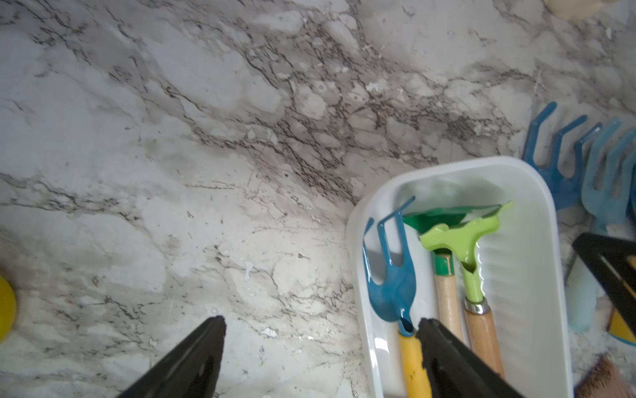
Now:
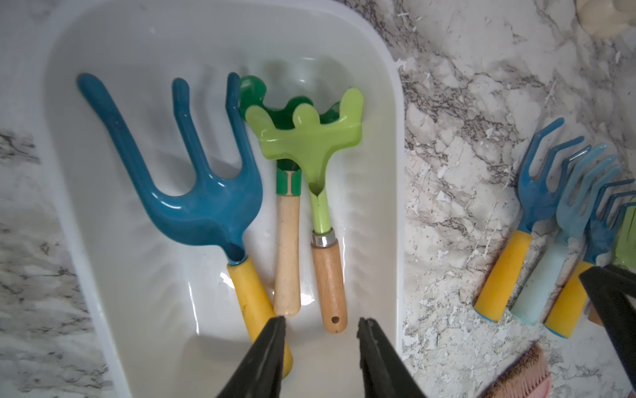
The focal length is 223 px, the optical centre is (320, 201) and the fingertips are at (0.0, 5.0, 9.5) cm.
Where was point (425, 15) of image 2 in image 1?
[388, 43]
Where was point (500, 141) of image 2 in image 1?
[493, 136]
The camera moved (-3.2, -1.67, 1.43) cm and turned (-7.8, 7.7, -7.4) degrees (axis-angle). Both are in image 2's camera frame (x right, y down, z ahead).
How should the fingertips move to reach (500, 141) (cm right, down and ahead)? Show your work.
In image 1: (493, 136)
Lens distortion: small
Without the rotation = (493, 136) rotated by (7.8, -7.7, 7.4) degrees = (463, 130)
Parallax in x = 463 − 500 = -37 px
Pixels from centre = 463 − 320 = 143 px
Depth = (focal length × move right − pixels from centre × move ahead) / parallax = (223 × (-3.2) − 143 × 1.43) / (-37) = (-713.6 − 204.49) / (-37) = -918.09 / (-37) = 24.8 cm
Right of the camera ≈ 20.1 cm
Down from the camera ≈ -6.3 cm
From the fingertips = (right, down, depth) − fingertips = (20.1, -6.3, 24.8) − (0.0, 5.0, 9.5) = (20.1, -11.3, 15.3) cm
Would the fingertips close on that exact spot? no
